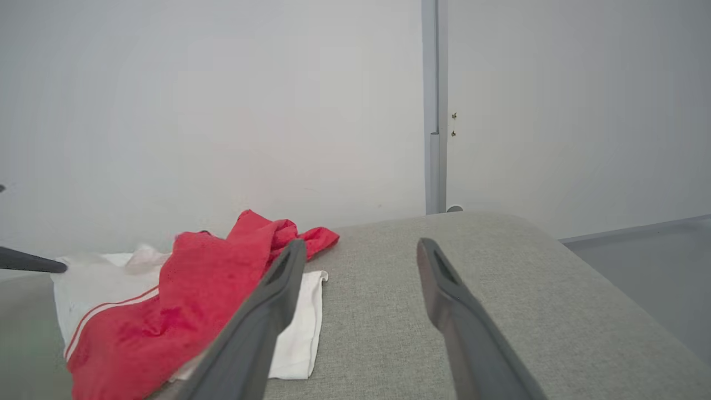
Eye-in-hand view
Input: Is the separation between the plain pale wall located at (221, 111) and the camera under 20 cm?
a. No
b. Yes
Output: a
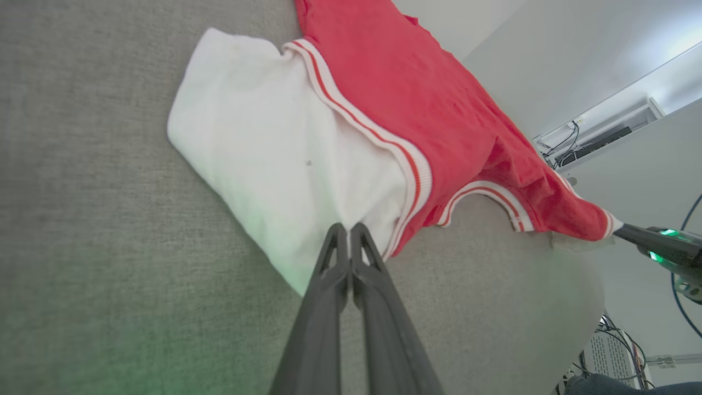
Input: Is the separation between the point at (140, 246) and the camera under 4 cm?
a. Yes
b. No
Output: b
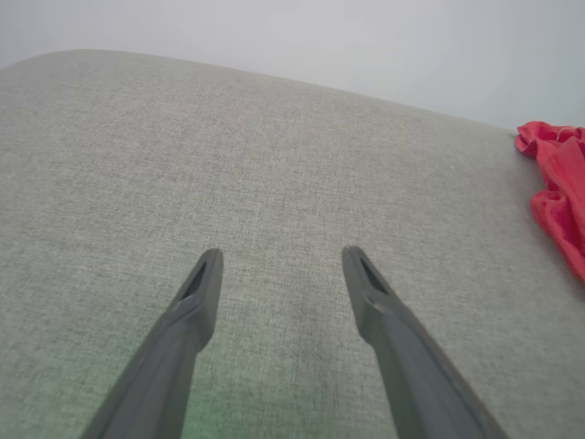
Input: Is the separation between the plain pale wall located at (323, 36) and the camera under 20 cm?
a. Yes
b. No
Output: b
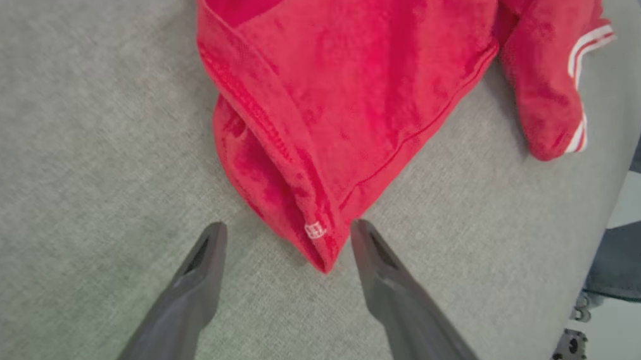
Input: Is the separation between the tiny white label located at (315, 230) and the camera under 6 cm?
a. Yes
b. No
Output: b
